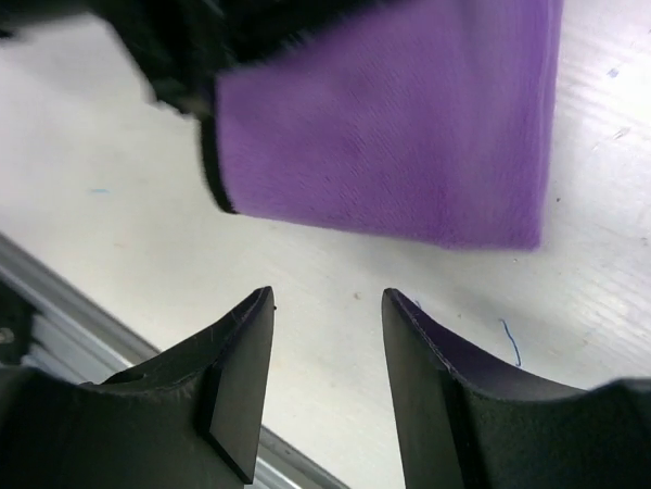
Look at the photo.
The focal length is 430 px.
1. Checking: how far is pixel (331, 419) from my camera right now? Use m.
~0.246 m
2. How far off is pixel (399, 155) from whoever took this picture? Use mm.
~180 mm
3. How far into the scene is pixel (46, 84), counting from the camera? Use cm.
~27.6 cm
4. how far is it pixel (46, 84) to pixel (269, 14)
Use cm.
~21.3 cm
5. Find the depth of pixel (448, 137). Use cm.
~17.0 cm
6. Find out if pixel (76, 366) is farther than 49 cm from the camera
no
